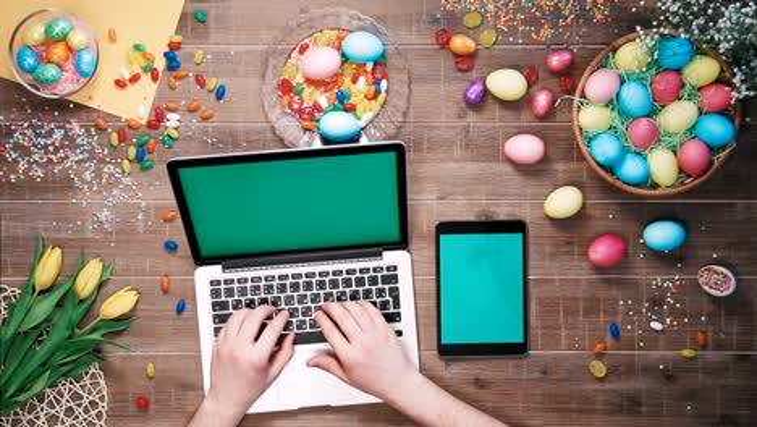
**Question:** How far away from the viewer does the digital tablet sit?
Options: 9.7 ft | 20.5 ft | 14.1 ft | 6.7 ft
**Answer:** 6.7 ft

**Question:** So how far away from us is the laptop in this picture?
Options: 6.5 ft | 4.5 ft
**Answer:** 6.5 ft

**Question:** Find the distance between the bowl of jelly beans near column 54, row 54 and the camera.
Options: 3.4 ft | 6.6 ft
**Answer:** 6.6 ft

